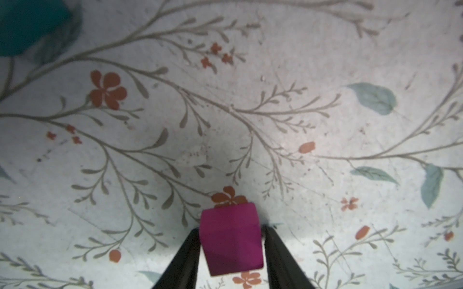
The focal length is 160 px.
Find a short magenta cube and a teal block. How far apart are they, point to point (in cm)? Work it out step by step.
Short magenta cube: at (230, 236), depth ≈ 7.7 cm
Teal block: at (39, 12), depth ≈ 5.2 cm
Difference in the image plane ≈ 10.2 cm
Depth difference = 7.7 - 5.2 = 2.5 cm
Distance = √(difference in the image plane² + depth difference²) = √(10.2² + 2.5²) = 10.5 cm
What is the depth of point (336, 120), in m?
0.075
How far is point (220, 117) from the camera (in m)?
0.072
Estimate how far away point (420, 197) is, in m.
0.092
